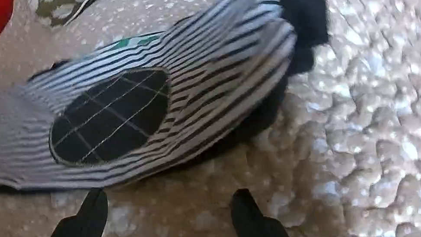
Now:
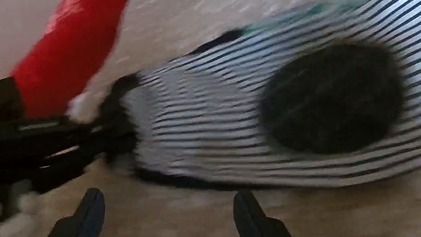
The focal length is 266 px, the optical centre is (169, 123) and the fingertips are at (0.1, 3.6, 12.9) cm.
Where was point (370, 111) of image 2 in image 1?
[134, 123]
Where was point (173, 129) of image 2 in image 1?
out of view
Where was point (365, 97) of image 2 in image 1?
[136, 113]
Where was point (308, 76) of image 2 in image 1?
[97, 99]
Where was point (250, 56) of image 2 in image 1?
[64, 84]
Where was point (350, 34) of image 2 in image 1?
[143, 62]
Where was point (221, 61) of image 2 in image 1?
[43, 88]
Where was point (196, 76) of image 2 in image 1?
[24, 101]
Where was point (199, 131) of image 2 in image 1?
[17, 146]
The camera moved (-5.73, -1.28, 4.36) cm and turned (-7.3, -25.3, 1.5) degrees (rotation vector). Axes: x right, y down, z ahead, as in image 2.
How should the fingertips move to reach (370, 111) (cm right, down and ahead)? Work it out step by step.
Match in image 1: (134, 123)
Lens distortion: too large to triangulate
Depth by eye ≈ 11.1 cm
Right of the camera ≈ 10.6 cm
Down from the camera ≈ -0.6 cm
Offset = (right, down, depth) - fingertips = (10.6, -0.6, 11.1) - (0.1, 3.6, 12.9) = (10.5, -4.2, -1.8) cm
Between the fingers? no
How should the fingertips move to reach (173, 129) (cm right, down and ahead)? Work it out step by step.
Match in image 1: out of view, so can't triangulate
Depth by eye ≈ 23.1 cm
Right of the camera = (x - centre x) × depth / focal length = (173 - 169) × 23.1 / 266 = 0.3 cm
Down from the camera = (y - centre y) × depth / focal length = (129 - 123) × 23.1 / 266 = 0.5 cm
Offset = (right, down, depth) - fingertips = (0.3, 0.5, 23.1) - (0.1, 3.6, 12.9) = (0.2, -3.1, 10.2) cm
Between the fingers? no
